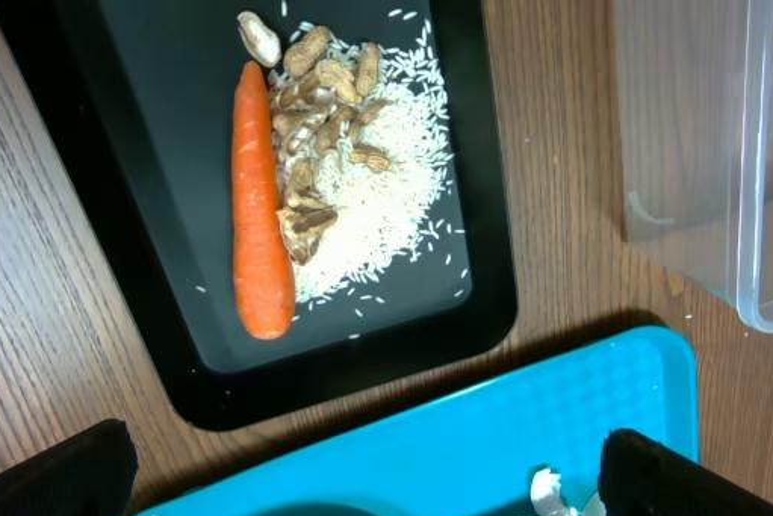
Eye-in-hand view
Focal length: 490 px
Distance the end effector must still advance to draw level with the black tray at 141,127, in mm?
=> 171 mm or so.
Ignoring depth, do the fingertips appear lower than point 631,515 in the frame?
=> No.
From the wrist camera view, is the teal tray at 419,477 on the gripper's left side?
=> No.
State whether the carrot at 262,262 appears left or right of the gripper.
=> It's left for the carrot at 262,262.
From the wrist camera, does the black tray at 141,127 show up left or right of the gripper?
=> I'm going with left.
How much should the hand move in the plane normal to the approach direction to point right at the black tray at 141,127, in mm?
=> It's 109 mm left and 32 mm up.
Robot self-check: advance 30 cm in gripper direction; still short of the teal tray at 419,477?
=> No.
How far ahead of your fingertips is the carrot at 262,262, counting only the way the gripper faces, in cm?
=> 14.8 cm ahead.
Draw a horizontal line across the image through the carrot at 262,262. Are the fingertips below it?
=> Yes.
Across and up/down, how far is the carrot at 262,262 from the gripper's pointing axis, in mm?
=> It's 52 mm left and 29 mm down in the gripper's frame.
